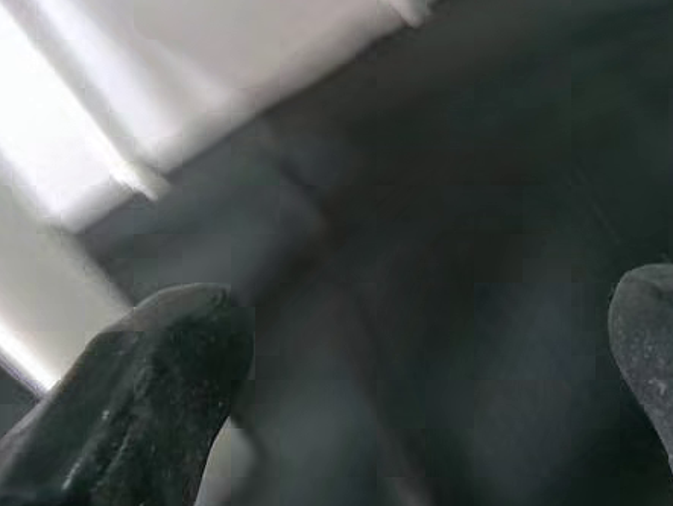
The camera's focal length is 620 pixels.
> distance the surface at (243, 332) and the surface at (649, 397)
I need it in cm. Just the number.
6
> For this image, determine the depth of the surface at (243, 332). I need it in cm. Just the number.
10
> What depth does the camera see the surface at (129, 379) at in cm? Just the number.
7
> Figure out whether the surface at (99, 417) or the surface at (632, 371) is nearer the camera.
surface at (99, 417)
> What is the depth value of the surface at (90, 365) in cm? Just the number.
7
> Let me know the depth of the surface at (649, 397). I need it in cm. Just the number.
9
